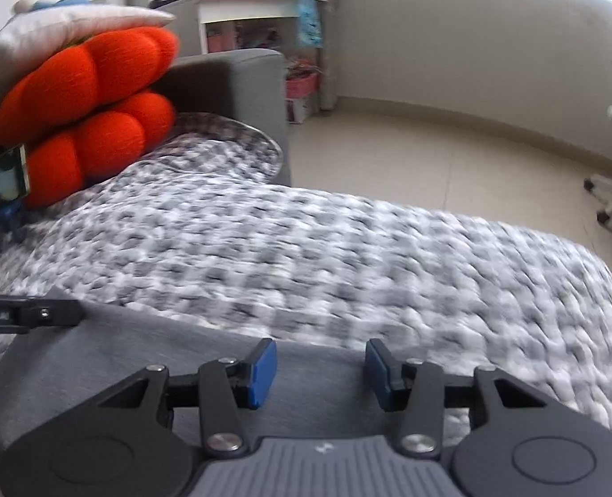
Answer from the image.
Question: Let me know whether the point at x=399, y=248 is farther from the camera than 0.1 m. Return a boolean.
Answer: true

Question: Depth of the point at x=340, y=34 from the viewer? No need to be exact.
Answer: It's about 1.67 m away.

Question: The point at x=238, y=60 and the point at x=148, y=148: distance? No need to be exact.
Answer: Straight line: 0.22 m.

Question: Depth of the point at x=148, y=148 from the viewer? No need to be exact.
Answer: It's about 0.50 m away.

